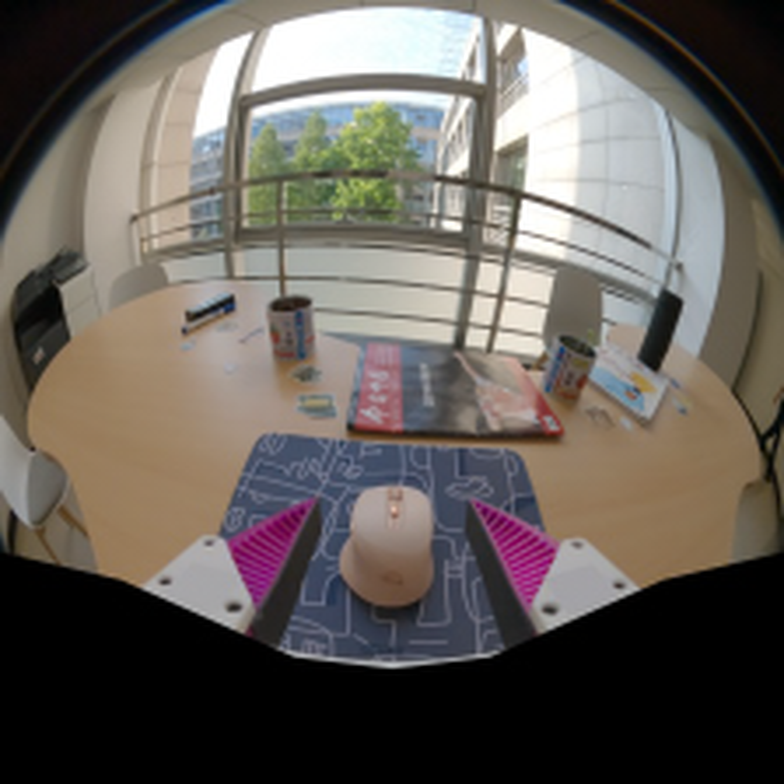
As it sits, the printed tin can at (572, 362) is 8.2 cm tall.
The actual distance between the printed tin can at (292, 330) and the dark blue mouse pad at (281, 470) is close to 22.7 cm.
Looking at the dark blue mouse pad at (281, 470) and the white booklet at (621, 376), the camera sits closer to the dark blue mouse pad.
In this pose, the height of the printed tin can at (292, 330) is 8.2 cm.
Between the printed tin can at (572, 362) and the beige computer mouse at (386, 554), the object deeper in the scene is the printed tin can.
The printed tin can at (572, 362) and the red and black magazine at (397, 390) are 26.0 cm apart.
